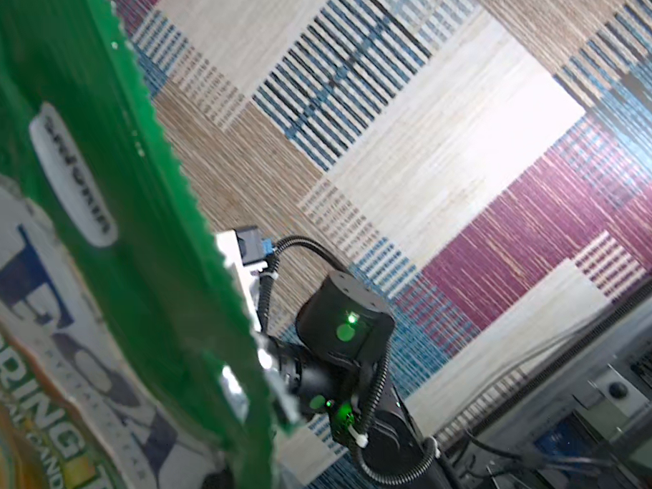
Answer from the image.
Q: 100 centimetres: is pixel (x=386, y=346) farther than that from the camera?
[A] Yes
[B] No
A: [B]
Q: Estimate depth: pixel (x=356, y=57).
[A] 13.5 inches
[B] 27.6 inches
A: [B]
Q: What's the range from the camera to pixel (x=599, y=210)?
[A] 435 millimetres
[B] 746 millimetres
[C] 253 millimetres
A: [B]
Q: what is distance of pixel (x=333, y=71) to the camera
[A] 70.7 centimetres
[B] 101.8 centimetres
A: [A]
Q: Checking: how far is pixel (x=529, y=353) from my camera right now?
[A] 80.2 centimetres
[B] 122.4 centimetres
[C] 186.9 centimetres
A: [A]
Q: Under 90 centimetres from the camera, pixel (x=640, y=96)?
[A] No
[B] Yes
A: [B]
